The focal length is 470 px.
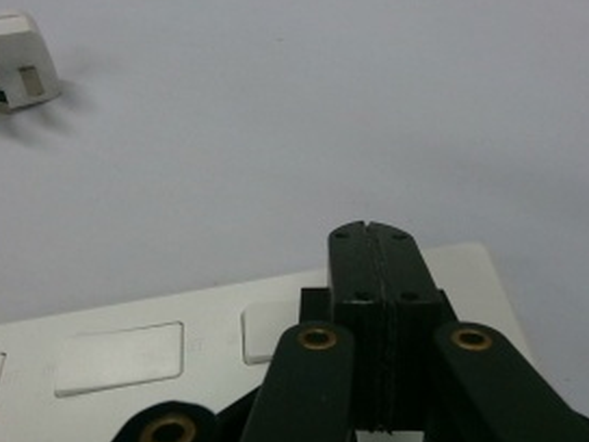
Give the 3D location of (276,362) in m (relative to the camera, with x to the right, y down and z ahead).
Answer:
(-0.003, 0.020, 0.067)

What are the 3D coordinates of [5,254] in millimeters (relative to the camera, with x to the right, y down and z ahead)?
(-99, 12, 166)

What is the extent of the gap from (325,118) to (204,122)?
0.162 feet

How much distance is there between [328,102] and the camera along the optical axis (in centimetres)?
19.2

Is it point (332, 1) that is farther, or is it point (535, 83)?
point (332, 1)

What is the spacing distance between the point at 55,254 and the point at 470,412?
14.8 centimetres

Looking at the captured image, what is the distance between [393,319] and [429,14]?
19.0cm

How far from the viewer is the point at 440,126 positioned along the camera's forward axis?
0.573ft

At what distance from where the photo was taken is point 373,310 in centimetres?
7.7

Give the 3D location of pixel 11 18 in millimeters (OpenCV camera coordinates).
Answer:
(-113, -81, 198)

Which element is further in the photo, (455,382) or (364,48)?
(364,48)

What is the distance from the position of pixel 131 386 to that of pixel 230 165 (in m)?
0.093

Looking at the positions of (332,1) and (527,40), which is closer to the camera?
(527,40)

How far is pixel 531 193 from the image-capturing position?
5.93 inches

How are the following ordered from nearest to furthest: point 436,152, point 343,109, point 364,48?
point 436,152 → point 343,109 → point 364,48

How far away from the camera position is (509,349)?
6.7 centimetres

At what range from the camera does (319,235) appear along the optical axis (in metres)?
0.153

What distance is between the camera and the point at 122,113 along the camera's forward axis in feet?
0.672

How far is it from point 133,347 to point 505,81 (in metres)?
0.167

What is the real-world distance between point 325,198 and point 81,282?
0.084 metres

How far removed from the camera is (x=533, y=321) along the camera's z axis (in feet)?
0.410

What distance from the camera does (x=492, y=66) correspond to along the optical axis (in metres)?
0.192

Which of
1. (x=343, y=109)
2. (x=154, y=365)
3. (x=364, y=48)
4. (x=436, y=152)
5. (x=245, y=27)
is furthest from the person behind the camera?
(x=245, y=27)
